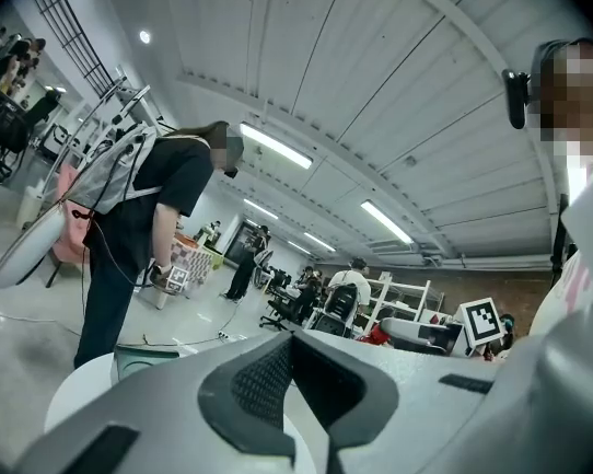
Q1. depth check: point column 364, row 173 beyond point column 381, row 265? Answer in JSON.
A1. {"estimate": false}

Q2. Find the distance between point column 419, row 280 and the camera. Answer in m. Answer in JSON.
A2. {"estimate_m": 3.33}

Q3. Between point column 329, row 251 and point column 426, row 297, which is further from where the shot was taken? Answer in JSON.
A3. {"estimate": "point column 329, row 251"}

Q4. Tell me the distance from the viewpoint to point column 353, row 211. Answer in m. Answer in JSON.
A4. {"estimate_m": 3.64}

Q5. What is the distance between the camera and point column 361, row 170? Answer in m. Answer in JSON.
A5. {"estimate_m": 2.23}

Q6. Point column 381, row 265 from point column 426, row 297, distance? Answer in m. Answer in JSON.
A6. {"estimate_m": 2.13}

